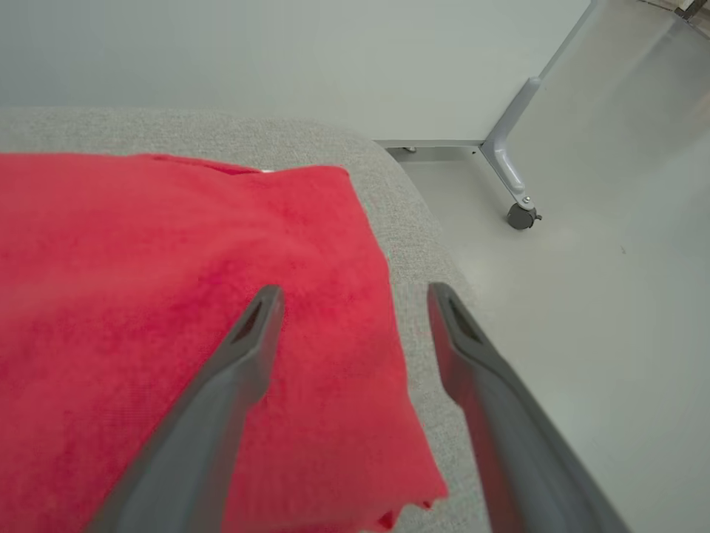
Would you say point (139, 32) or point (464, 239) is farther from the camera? point (464, 239)
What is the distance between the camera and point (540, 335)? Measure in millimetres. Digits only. 680
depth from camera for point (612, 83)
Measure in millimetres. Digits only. 1501
